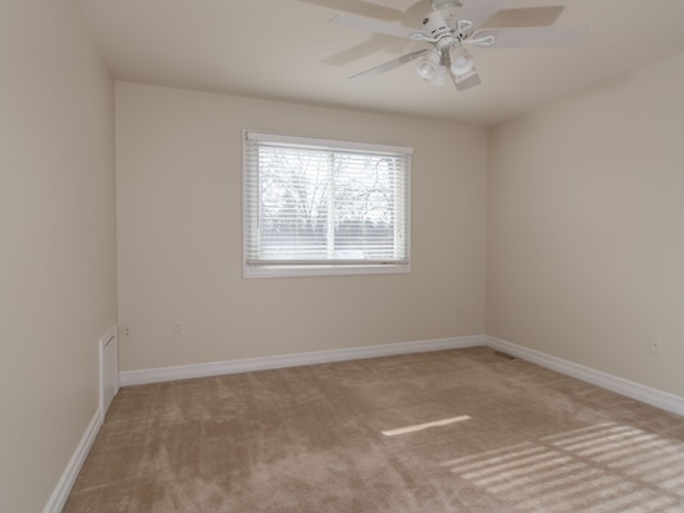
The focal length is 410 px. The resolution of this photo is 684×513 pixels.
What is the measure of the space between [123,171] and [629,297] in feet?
13.3

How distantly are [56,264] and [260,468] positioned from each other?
137 centimetres

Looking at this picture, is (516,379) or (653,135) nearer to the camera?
(653,135)

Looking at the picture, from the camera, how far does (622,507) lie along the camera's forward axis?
1759 millimetres

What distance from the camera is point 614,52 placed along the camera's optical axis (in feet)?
8.50

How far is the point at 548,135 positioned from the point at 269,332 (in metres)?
3.15

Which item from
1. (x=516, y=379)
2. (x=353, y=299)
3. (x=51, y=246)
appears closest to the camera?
(x=51, y=246)

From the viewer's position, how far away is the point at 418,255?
430 centimetres

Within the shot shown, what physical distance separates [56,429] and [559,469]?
237 cm

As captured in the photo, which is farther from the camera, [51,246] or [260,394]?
[260,394]

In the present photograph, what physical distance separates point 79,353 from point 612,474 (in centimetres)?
279

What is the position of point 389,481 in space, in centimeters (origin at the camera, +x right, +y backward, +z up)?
(24, -201, -109)

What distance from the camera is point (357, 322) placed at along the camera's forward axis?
4.10m

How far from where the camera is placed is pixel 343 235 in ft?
13.2

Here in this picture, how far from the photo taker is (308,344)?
394 centimetres

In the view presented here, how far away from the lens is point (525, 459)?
7.14 ft

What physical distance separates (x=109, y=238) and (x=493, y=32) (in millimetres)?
2855

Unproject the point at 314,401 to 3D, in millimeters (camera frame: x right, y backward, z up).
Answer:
(-189, -3046, -1054)

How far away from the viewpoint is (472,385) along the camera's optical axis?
3293mm

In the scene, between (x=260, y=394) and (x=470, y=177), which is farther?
(x=470, y=177)

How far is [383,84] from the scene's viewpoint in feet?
10.8

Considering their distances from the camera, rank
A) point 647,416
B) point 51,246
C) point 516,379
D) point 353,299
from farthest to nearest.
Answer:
point 353,299
point 516,379
point 647,416
point 51,246

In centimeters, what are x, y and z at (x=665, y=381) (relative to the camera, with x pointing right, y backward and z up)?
(227, -276, -88)
